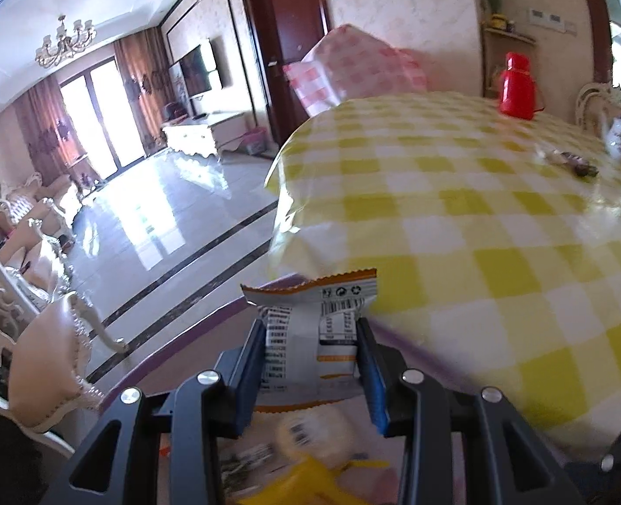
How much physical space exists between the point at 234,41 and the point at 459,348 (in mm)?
3154

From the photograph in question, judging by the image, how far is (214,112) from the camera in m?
3.274

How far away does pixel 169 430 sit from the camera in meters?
0.060

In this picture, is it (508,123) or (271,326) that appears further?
(508,123)

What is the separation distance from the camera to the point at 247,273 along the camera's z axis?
1.450m

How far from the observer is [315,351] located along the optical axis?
97 mm

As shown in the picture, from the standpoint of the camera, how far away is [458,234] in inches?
9.23

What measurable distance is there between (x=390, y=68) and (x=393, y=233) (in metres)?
1.329

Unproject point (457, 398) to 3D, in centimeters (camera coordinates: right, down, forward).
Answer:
(4.7, 4.6, 6.7)

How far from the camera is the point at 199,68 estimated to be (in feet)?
9.293

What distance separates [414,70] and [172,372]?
66.49 inches

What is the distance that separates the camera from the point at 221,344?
23.6cm

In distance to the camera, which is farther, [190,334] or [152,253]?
[152,253]

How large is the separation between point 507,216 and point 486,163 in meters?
0.160

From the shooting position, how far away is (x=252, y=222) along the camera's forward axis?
72.40 inches

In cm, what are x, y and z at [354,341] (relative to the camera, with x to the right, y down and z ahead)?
(1.7, 3.5, 10.2)

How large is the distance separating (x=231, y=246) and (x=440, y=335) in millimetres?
1610

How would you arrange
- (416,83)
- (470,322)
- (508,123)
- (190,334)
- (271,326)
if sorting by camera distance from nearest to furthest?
(271,326), (470,322), (190,334), (508,123), (416,83)

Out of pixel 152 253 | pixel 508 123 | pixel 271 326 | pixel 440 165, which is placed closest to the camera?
pixel 271 326

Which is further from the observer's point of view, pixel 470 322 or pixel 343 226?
pixel 343 226

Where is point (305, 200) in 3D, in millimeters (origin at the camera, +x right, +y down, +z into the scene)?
(-6, -63, 321)

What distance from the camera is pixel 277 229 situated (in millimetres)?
336

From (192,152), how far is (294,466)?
12.407 feet
